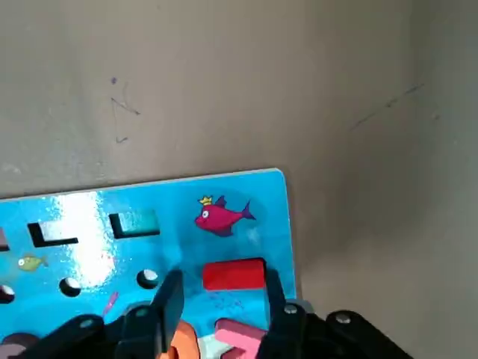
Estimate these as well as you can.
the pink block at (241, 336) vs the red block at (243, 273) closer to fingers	The red block.
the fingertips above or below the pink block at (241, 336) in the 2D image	Above.
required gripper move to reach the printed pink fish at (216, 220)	Left by 0.1 inches, up by 1.4 inches, back by 0.0 inches.
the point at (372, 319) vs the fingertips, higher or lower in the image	Lower.
